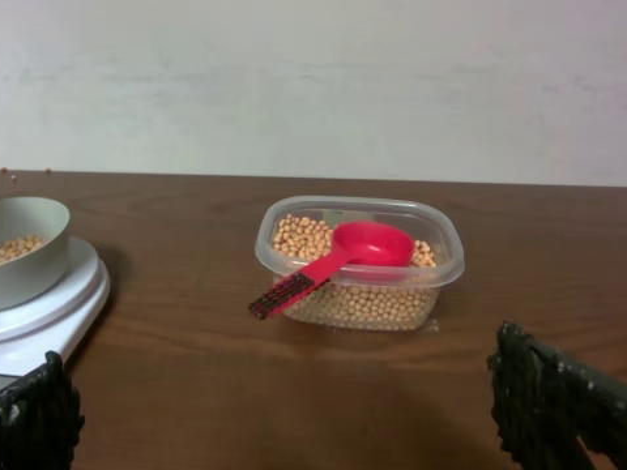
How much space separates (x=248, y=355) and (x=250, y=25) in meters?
0.41

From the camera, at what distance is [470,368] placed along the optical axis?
328mm

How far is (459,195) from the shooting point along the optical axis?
1.940 ft

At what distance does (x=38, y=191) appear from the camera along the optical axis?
0.56 meters

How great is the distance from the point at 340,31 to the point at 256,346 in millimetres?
398

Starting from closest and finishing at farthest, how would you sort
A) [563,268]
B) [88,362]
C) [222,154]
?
[88,362] → [563,268] → [222,154]

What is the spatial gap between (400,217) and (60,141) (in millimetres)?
518

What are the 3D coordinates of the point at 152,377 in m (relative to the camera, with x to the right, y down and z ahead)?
(-0.119, 0.106, 0.302)

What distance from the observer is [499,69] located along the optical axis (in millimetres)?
549

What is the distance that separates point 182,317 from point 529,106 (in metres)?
0.50

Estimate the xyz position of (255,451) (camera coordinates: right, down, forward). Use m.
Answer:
(-0.036, 0.134, 0.260)

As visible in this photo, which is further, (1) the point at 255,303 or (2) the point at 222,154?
(2) the point at 222,154

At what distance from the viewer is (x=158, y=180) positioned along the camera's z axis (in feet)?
1.98

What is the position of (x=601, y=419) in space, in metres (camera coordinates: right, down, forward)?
(0.043, 0.028, 0.068)

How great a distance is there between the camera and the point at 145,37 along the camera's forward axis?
0.53 meters

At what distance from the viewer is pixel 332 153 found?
0.61m

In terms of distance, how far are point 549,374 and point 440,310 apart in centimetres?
31.4

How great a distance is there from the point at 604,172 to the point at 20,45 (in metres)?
0.81

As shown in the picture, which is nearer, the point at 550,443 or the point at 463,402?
the point at 550,443

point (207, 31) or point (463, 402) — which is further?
point (207, 31)

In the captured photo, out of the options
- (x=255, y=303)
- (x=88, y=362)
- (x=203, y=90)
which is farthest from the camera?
(x=203, y=90)

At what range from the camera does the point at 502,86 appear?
55.9 centimetres

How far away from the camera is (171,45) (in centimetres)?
53.3
